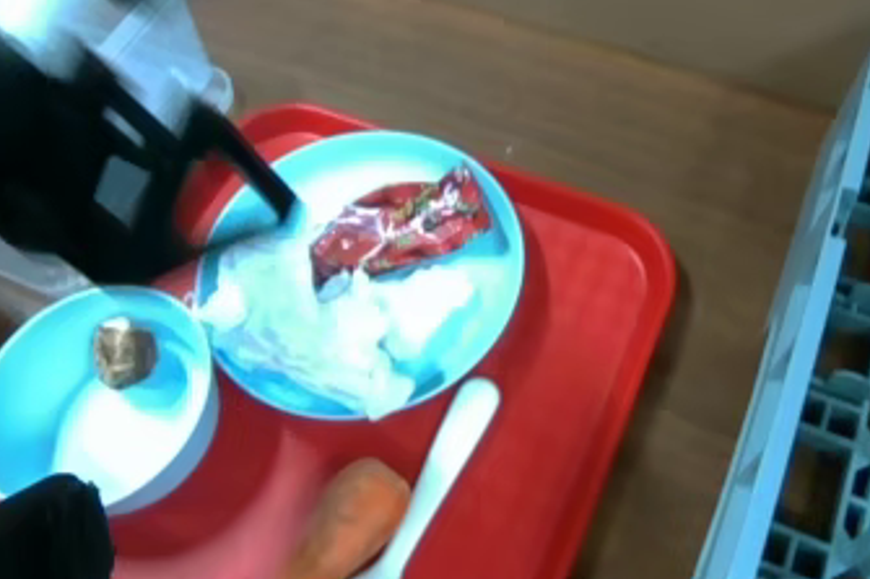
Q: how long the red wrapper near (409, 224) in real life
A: Somewhere around 107 millimeters.
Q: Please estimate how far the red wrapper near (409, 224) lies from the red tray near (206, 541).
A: 198 millimeters
